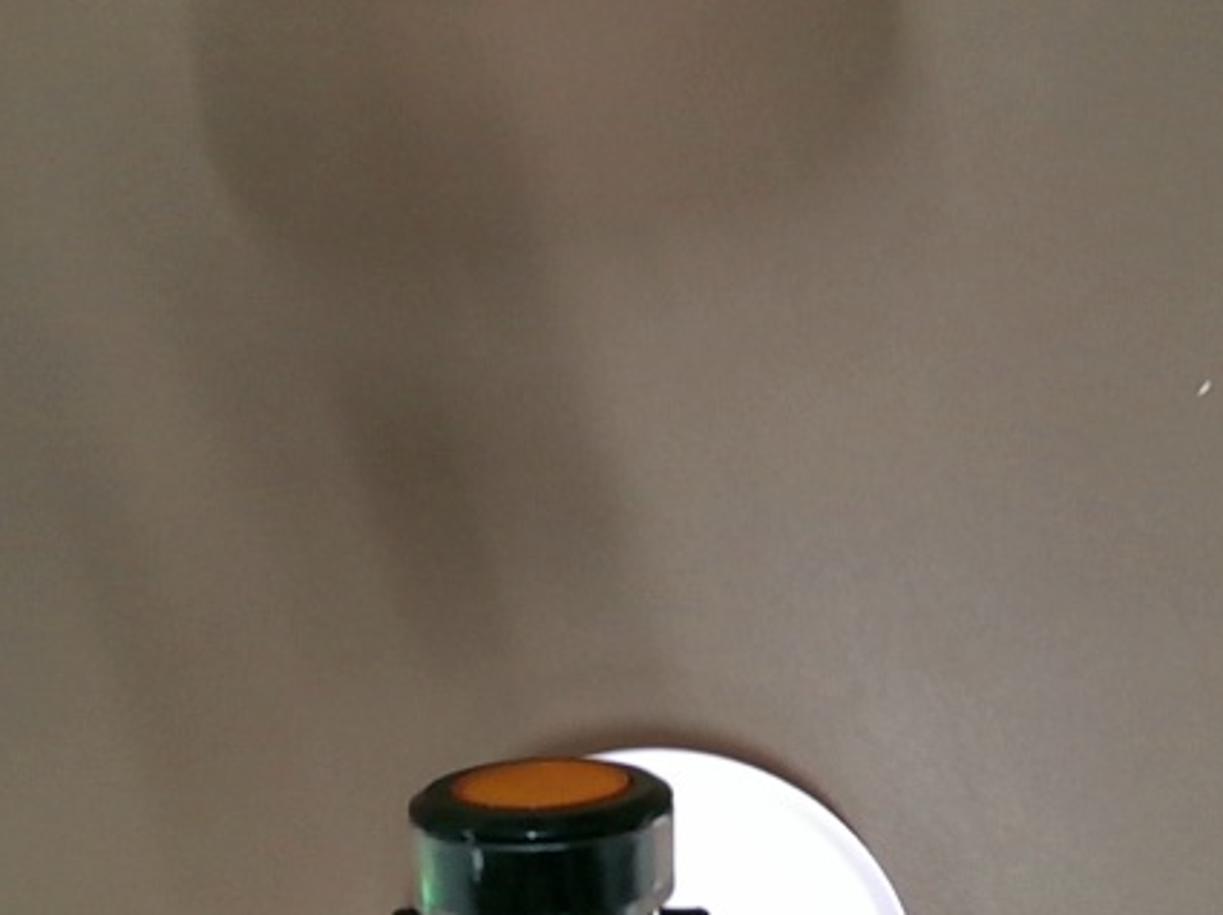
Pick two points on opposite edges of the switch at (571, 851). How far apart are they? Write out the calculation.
True span ≈ 3.2 cm
Edges: (415, 851), (671, 851)
Apparent span = 671 - 415 = 256 px
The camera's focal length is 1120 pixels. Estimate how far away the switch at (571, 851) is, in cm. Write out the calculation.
Depth = focal length * true span / apparent span = 1120 * 3.2 / 256 = 14.0 cm
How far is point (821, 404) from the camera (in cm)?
40.1
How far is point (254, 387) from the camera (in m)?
0.411
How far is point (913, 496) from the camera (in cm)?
40.0
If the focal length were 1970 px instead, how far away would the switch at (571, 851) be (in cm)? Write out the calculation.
Depth = focal length * true span / apparent span = 1970 * 3.2 / 256 = 24.6 cm
